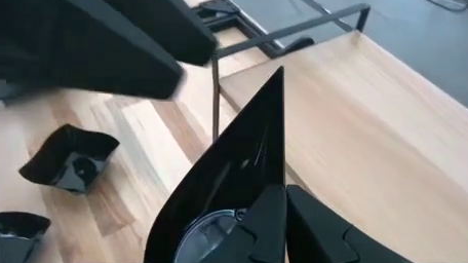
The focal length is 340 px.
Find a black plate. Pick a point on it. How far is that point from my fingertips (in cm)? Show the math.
Where the fingertips would meet: at (284, 198), depth ≈ 10.9 cm
Black plate: at (69, 162), depth ≈ 41.5 cm
Ahead = object depth − fingertip depth = 41.5 − 10.9 = 30.6 cm
Right of the fingertips ≈ -23.9 cm
Down from the fingertips ≈ 0.9 cm
Total distance = √(ahead² + right² + down²) = √(30.6² + (-23.9)² + 0.9²) = 38.8 cm
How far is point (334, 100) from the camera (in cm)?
33.4
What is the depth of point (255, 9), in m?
2.255
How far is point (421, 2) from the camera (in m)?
2.388
